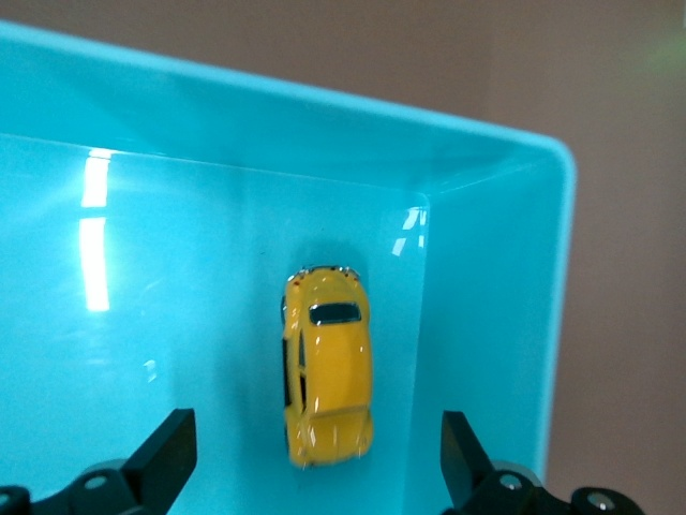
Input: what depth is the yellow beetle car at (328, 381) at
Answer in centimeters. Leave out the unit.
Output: 17.8
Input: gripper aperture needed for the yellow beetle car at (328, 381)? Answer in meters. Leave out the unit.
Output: 0.040
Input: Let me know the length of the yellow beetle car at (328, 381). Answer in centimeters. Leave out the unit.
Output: 8.7
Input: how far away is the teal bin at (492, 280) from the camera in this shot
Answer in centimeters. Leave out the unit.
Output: 19.1
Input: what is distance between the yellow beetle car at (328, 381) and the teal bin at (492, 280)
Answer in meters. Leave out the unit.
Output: 0.087
